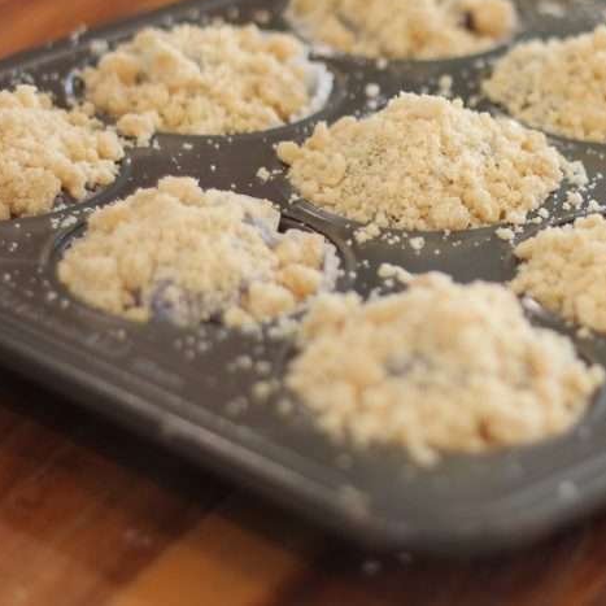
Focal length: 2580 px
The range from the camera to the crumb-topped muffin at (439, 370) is 0.585m.
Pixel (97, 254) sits 0.638m from the camera.
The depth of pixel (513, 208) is 0.684m.
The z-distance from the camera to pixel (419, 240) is 0.667m.
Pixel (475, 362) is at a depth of 0.585m.
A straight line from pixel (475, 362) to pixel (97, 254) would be 0.110m long.
